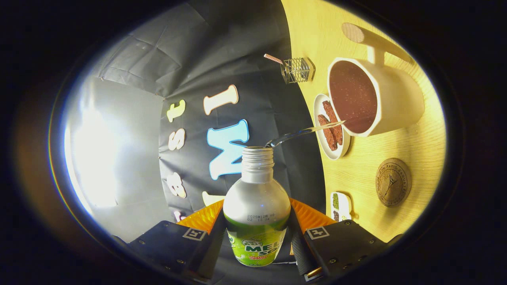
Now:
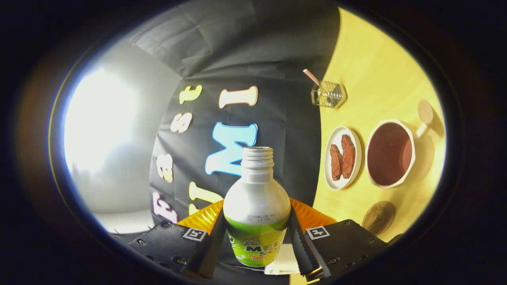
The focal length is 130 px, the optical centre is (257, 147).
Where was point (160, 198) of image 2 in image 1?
[181, 214]
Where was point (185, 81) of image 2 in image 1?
[168, 100]
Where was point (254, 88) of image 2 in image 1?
[232, 86]
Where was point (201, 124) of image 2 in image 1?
[195, 135]
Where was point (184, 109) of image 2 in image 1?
[175, 127]
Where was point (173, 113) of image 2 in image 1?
[167, 134]
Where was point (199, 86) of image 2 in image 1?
[182, 101]
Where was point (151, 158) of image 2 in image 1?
[161, 181]
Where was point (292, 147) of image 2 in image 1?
[286, 131]
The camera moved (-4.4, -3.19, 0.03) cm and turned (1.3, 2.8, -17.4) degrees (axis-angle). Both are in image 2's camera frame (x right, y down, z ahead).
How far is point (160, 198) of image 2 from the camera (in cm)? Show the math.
Match in image 1: (181, 214)
Lens distortion: too large to triangulate
Depth by eye ≈ 71.2 cm
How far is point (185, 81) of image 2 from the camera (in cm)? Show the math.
Match in image 1: (168, 100)
Lens distortion: too large to triangulate
Depth by eye ≈ 102.3 cm
